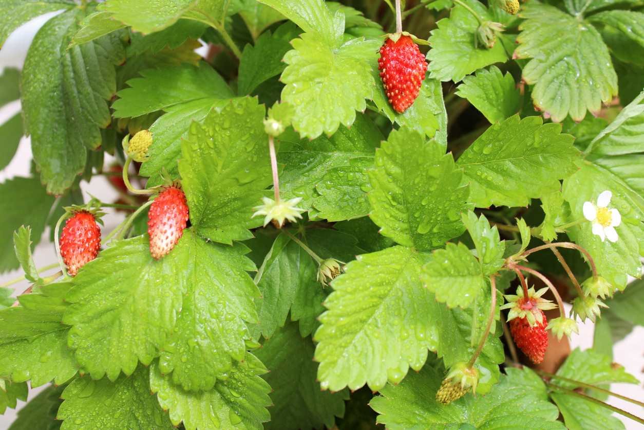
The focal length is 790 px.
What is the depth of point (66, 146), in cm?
24.1
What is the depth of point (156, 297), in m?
0.19
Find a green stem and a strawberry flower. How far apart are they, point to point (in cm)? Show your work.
Green stem: pixel (487, 326), depth ≈ 18.3 cm
Strawberry flower: pixel (603, 216), depth ≈ 20.7 cm
Gap across the image ≈ 4.4 cm
Depth gap = 20.7 − 18.3 = 2.4 cm
Straight-line distance = √(gap across the image² + depth gap²) = √(4.4² + 2.4²) = 5.0 cm
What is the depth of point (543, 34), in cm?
22.6
